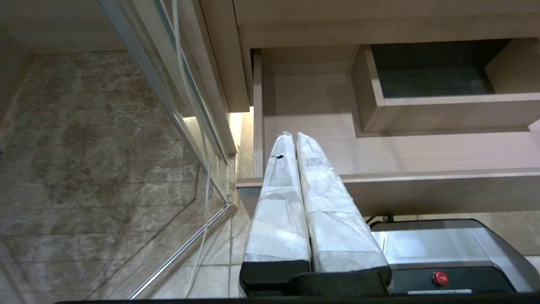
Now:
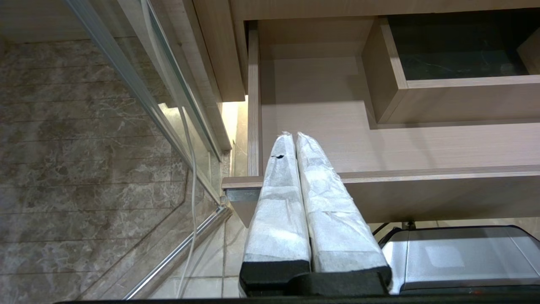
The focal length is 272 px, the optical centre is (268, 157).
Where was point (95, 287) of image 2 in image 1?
[118, 273]
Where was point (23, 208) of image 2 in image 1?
[53, 204]
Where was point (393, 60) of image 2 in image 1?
[373, 81]
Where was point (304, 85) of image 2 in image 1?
[300, 99]
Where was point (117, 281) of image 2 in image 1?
[138, 268]
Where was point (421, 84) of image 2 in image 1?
[397, 102]
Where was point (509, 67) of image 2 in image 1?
[479, 83]
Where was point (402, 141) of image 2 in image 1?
[382, 148]
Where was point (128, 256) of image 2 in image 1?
[147, 247]
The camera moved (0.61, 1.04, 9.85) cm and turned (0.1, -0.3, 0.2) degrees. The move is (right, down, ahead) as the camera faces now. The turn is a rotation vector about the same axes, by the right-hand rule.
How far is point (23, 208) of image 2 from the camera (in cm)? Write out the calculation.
Match in image 1: (53, 204)
Lens distortion: small
Corrected for the turn = (53, 204) rotated by (-0.1, 0.3, -0.2) degrees = (55, 205)
Disparity in x = 55 - 23 = 32 px
Pixels from centre = 55 - 268 = -213 px
Depth = (focal length × move right - pixels from centre × move ahead) / disparity = (272 × 0.61 - (-213) × 9.85) / 32 = (165.92 - (-2098.05)) / 32 = 2263.97 / 32 = 70.7 cm
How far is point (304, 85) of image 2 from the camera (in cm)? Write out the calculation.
Match in image 1: (300, 99)
Lens distortion: small
Corrected for the turn = (300, 99) rotated by (-0.1, 0.3, -0.2) degrees = (301, 99)
Disparity in y = 99 - 85 = 14 px
Pixels from centre = 99 - 157 = -58 px
Depth = (focal length × move down - pixels from centre × move ahead) / disparity = (272 × 1.04 - (-58) × 9.85) / 14 = (282.88 - (-571.3)) / 14 = 854.18 / 14 = 61.0 cm
